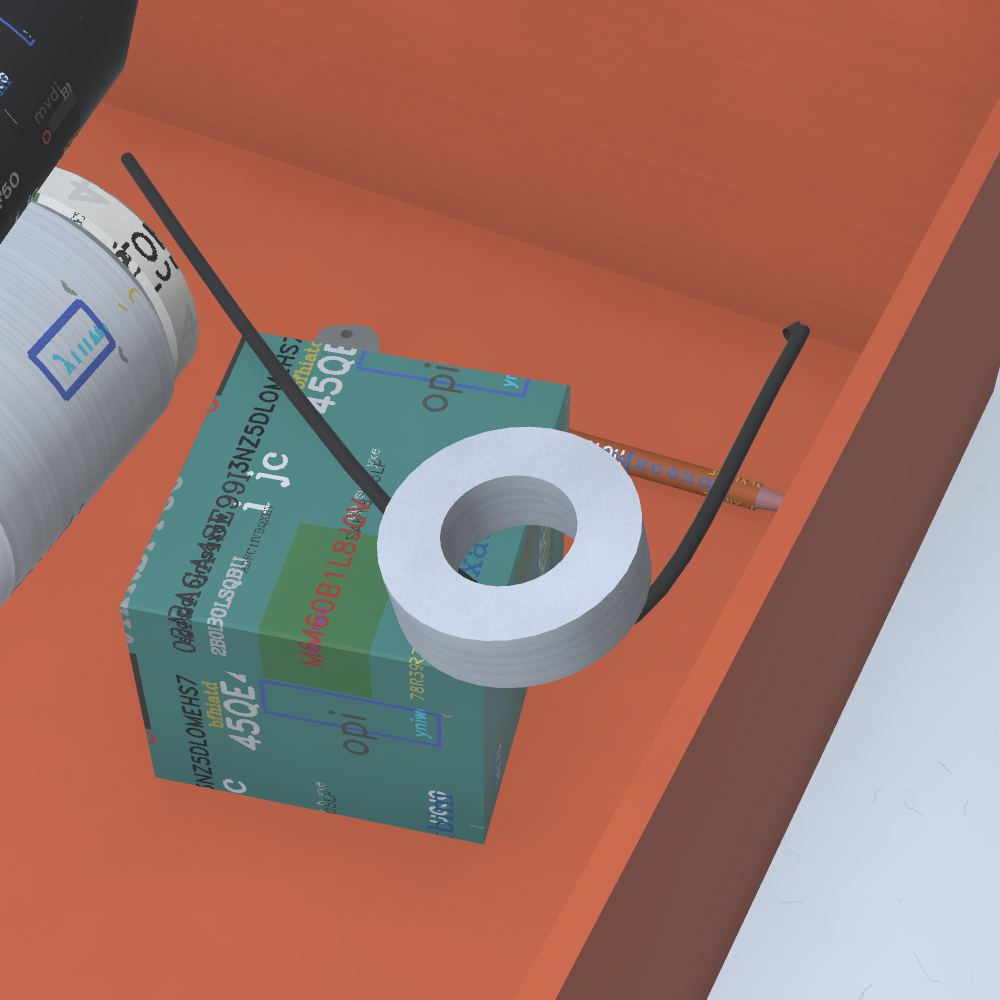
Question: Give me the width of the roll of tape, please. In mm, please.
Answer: around 60mm

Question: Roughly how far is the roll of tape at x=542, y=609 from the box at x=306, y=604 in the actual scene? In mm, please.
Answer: around 80mm

